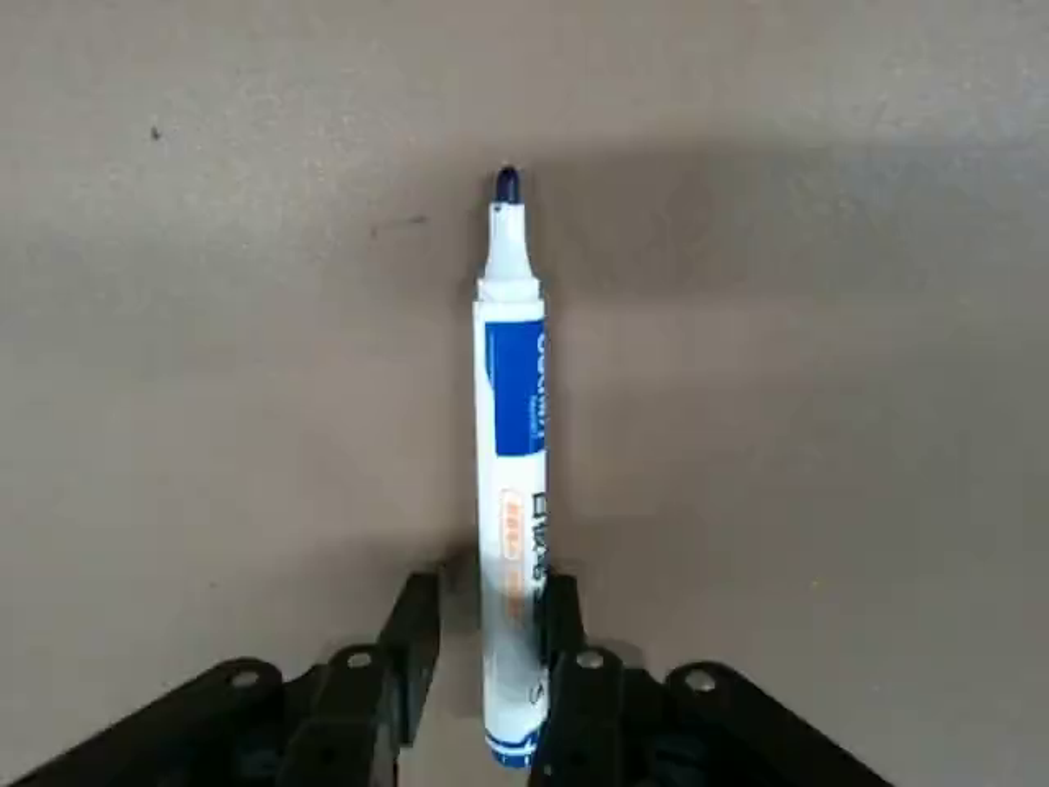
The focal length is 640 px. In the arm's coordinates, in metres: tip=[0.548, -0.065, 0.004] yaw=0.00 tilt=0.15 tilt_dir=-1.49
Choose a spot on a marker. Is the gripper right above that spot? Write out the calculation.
Marker: pixel (512, 494)
Going straight down, the gripper lands at: (493, 608)
Gap right in the picture: about 0.005 m
Gap up in the picture: about 0.036 m
Picture right, in the arm's axes = (cos(yaw), sin(yaw)) = (cos(0.00), sin(0.00)) = (1.000, 0.000)
Picture up, in the arm's axes = (-sin(yaw), cos(yaw)) = (0.000, 1.000)
Move = gap right * picture right + gap up * picture up = 0.005 * (1.000, 0.000) + 0.036 * (0.000, 1.000) = (0.005, 0.036) m
New position = tip + move = (0.548, -0.065) + (0.005, 0.036) = (0.553, -0.029) m
Length of the move = sqrt(0.005^2 + 0.036^2) = 0.036 m
Lined up (within 0.02 m)? 0.036 >= 0.02, so no
